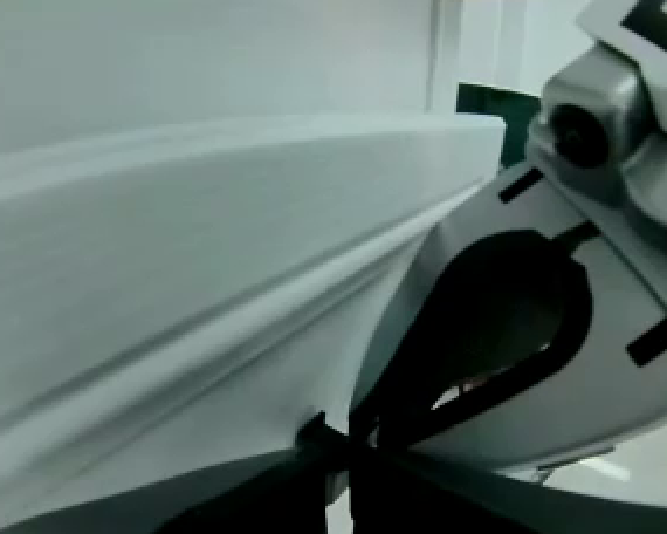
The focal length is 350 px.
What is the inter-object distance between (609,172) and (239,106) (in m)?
0.10

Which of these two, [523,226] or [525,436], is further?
[523,226]

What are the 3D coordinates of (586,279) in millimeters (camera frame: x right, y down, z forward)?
(63, 3, 77)

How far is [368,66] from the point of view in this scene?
0.15 m

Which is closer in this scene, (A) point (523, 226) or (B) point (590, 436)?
(B) point (590, 436)

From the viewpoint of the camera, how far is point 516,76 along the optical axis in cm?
219.0

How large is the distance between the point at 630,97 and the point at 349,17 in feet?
0.37

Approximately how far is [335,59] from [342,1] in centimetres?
2.4

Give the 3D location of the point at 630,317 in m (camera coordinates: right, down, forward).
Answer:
(0.068, 0.011, 0.065)

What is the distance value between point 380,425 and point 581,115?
4.04 inches

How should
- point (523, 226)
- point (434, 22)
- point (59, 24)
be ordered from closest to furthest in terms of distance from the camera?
point (59, 24) < point (523, 226) < point (434, 22)

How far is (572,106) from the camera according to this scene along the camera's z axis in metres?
0.07

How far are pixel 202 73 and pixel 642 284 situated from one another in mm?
126

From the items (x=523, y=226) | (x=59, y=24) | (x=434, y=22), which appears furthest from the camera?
(x=434, y=22)

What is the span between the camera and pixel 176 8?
0.08 meters

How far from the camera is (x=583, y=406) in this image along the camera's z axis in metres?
0.07

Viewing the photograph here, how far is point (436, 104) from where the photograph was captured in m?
0.20

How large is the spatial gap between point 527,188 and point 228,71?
100 millimetres

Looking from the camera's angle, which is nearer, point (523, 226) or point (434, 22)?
point (523, 226)

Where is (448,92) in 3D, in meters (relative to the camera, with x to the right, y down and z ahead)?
(0.075, -0.115, 0.213)

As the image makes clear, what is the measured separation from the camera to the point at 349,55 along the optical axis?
13.6 centimetres

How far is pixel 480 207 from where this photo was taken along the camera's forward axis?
0.370 feet

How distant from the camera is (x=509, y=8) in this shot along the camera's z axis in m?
2.03
